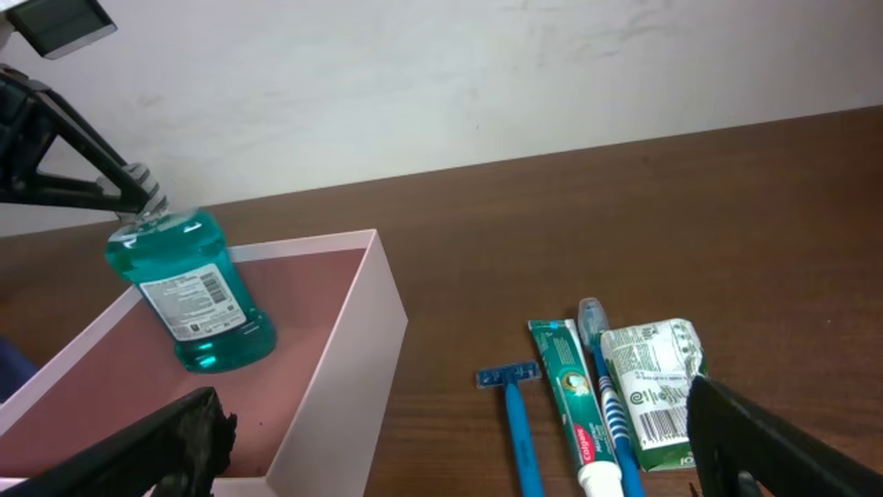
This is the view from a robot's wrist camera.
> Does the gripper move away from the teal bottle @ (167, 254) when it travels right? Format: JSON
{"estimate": true}
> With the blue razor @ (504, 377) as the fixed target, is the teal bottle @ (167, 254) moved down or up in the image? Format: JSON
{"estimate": "down"}
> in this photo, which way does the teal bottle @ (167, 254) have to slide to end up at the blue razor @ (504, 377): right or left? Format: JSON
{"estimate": "right"}
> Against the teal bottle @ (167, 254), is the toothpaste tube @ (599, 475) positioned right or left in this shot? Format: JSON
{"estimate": "right"}
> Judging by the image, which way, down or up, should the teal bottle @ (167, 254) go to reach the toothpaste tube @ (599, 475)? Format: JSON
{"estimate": "down"}
